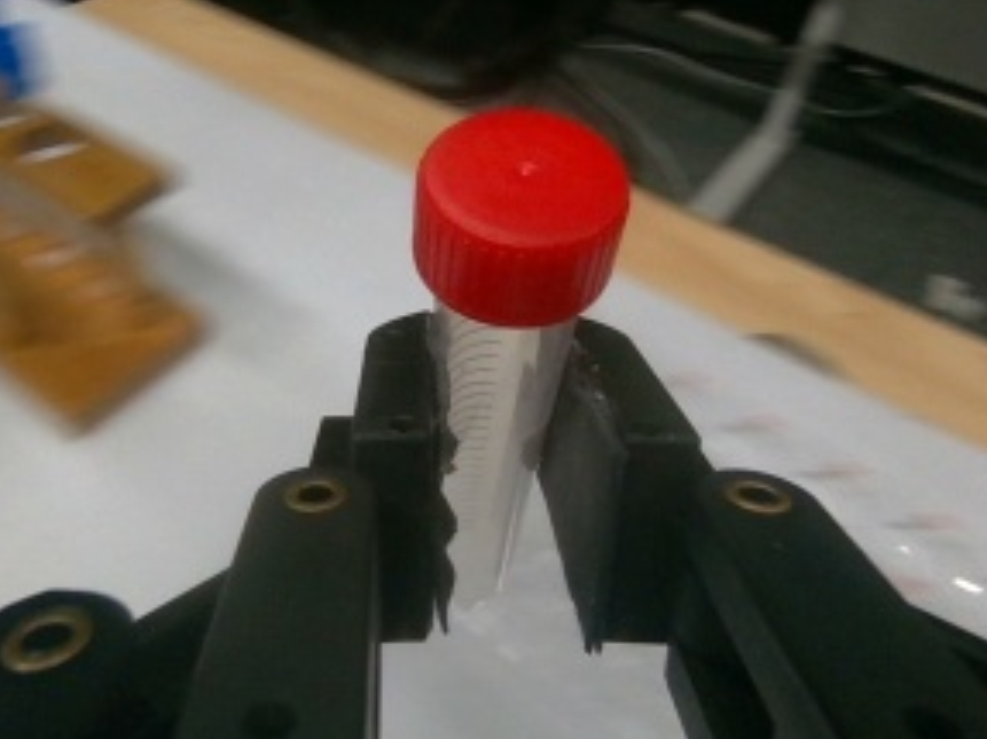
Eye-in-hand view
Input: Do you know how wide the red screw cap at pixel (524, 187) is?
Output: 0.6 in
